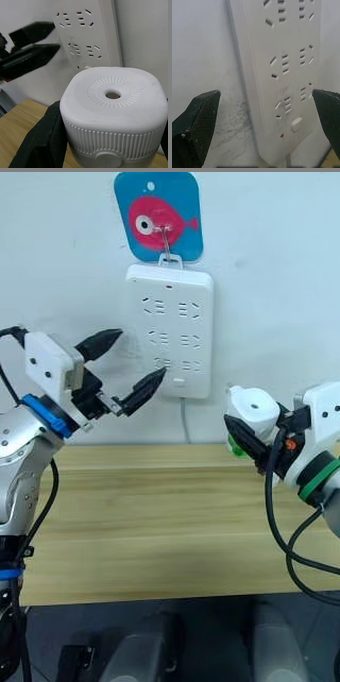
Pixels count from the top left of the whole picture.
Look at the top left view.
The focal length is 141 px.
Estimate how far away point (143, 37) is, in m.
0.17
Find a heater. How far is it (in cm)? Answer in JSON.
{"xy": [113, 119], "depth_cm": 6.2}
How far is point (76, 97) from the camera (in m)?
0.07
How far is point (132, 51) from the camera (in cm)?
18.5
